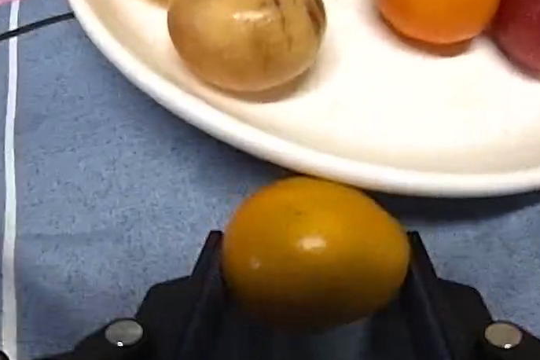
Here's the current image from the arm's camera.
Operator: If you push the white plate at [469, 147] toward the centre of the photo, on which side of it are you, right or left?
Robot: right
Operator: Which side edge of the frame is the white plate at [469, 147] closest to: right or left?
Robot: right
